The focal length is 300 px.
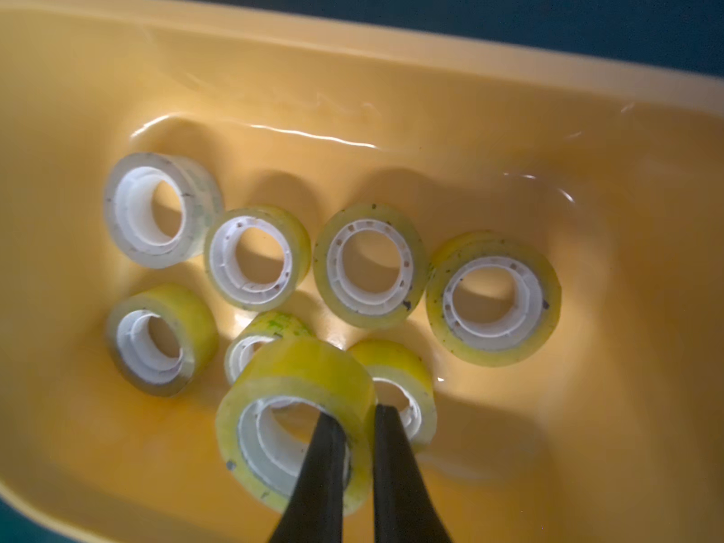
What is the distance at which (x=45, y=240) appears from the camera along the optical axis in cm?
11.0

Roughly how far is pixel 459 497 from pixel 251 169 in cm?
16.5

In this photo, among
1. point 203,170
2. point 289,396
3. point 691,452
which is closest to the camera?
point 289,396

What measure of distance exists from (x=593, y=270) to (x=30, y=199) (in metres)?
0.21

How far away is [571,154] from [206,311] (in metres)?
0.16

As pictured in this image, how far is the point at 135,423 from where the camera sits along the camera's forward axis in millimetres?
127

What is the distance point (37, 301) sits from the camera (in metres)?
0.11

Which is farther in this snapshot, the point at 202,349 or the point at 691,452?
the point at 202,349

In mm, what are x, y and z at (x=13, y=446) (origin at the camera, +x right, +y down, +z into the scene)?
(-127, 60, 104)

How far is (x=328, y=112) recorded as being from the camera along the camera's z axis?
0.407ft

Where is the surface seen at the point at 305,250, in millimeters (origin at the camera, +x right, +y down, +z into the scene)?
(-24, -8, 127)

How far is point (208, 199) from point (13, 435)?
0.11 m

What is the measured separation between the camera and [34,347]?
113mm

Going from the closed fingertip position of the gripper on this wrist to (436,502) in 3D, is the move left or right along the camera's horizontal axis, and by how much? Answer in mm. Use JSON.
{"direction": "right", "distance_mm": 38}

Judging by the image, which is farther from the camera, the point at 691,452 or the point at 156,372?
the point at 156,372

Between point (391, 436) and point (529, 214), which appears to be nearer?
point (391, 436)

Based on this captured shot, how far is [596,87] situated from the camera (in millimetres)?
76

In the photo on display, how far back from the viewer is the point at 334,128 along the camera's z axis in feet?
0.42

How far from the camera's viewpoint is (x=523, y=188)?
0.12 meters

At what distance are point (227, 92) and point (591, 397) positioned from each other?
0.19 m

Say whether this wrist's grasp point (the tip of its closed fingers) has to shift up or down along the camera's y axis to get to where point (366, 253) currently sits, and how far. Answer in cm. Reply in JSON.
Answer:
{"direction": "up", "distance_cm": 5.6}

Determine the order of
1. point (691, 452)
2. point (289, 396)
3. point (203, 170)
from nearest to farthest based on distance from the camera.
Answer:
point (289, 396) → point (691, 452) → point (203, 170)

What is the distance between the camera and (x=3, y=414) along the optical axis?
0.343ft

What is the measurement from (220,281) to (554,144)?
0.13 metres

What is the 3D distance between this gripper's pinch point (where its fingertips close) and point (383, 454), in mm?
26

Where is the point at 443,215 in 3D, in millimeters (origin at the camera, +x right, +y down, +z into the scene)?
(33, -22, 129)

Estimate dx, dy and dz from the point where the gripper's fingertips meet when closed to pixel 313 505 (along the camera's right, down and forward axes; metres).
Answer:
(-0.004, -0.006, -0.037)
